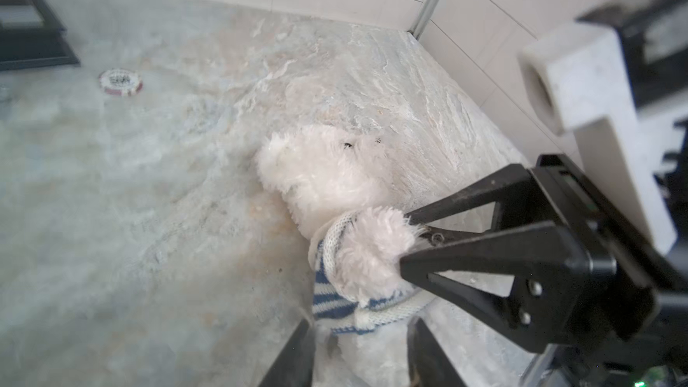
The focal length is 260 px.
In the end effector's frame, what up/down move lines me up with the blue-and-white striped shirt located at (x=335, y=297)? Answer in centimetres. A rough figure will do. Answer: 5 centimetres down
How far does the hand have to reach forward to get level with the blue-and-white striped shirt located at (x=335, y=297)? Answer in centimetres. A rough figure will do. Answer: 6 centimetres
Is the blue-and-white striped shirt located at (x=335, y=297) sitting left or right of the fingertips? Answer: left
